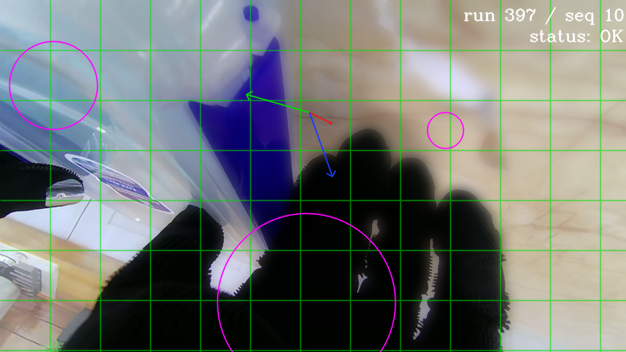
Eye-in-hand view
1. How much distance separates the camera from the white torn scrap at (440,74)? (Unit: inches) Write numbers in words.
Four inches.
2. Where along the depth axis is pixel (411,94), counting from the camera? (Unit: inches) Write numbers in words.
Five inches.
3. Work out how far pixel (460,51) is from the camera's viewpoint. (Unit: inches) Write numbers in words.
Four inches.
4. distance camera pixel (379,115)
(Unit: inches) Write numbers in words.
Five inches.
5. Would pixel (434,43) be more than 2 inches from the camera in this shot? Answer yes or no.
Yes.
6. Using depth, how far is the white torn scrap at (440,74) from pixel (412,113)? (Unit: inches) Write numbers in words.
One inch.
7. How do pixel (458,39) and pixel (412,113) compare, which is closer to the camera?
Pixel (458,39).
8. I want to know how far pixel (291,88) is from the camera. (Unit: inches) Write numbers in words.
Five inches.
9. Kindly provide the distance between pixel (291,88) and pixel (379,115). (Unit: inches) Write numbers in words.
Two inches.
